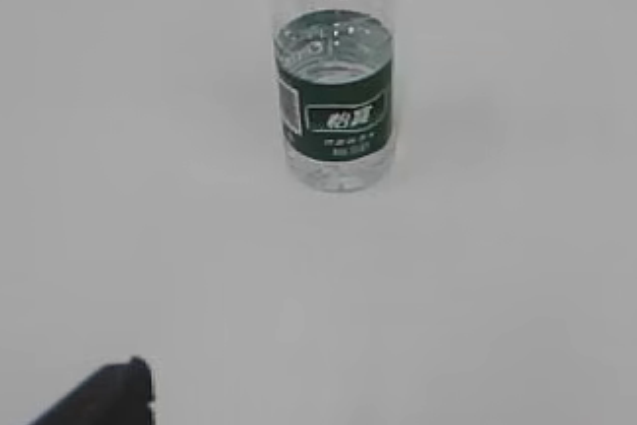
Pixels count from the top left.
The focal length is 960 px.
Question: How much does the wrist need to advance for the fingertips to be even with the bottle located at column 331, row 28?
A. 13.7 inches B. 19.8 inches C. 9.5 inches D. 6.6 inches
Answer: A.

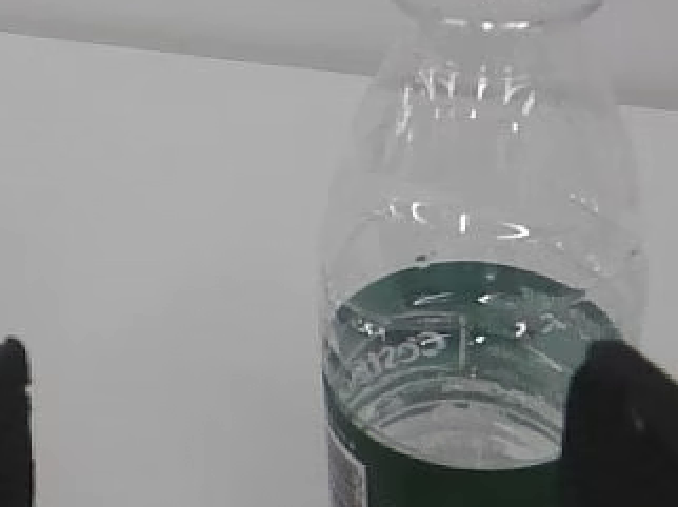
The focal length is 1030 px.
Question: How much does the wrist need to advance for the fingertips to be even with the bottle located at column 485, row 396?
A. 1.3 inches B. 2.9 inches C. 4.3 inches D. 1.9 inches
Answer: D.

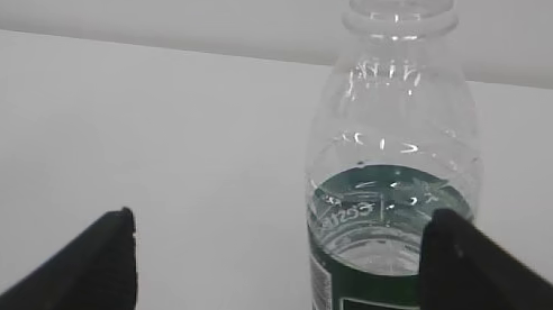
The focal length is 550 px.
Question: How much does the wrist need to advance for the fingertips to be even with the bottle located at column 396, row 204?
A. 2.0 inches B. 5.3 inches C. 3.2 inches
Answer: A.

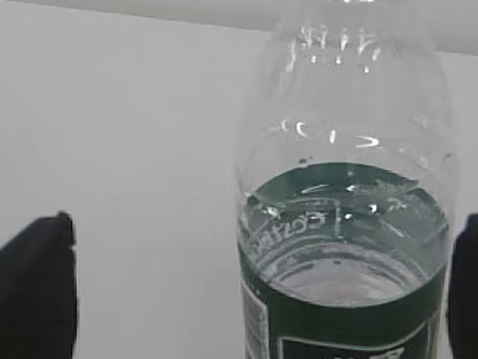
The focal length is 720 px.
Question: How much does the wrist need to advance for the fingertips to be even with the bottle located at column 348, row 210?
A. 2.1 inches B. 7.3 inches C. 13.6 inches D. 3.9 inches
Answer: A.

